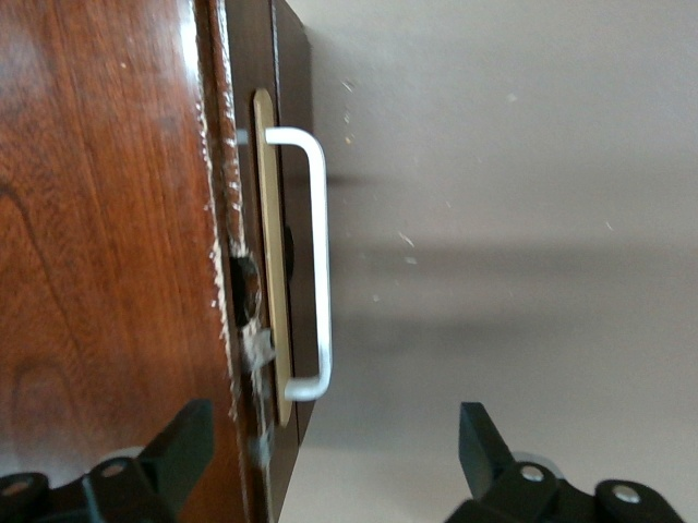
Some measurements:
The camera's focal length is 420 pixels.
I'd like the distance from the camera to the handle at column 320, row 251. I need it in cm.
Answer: 24.6 centimetres
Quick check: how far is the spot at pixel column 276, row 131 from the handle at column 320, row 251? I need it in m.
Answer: 0.070 metres
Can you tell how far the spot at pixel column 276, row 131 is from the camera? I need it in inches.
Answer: 8.9 inches
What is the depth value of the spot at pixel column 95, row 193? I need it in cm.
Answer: 19.0 centimetres
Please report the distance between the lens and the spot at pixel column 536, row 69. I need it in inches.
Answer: 13.6 inches
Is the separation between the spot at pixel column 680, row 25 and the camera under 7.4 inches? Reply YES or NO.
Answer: NO
